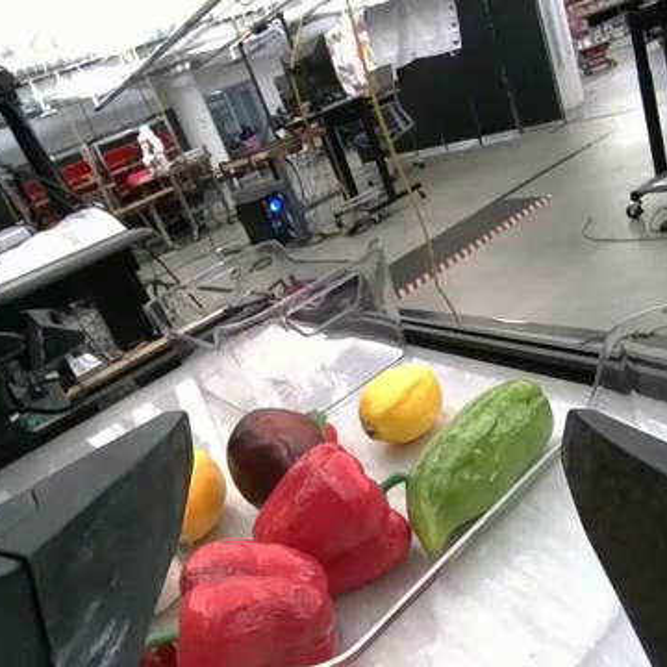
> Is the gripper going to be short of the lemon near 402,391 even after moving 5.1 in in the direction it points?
Yes.
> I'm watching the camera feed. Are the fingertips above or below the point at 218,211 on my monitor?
Below.
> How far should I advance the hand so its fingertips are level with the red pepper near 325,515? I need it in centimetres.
15.9 cm.
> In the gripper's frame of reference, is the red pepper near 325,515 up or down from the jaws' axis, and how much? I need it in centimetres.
13.7 cm down.
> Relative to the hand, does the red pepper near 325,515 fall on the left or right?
Left.
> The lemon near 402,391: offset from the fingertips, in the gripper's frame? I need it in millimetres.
43 mm right, 124 mm down, 278 mm forward.
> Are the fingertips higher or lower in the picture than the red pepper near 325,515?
Higher.
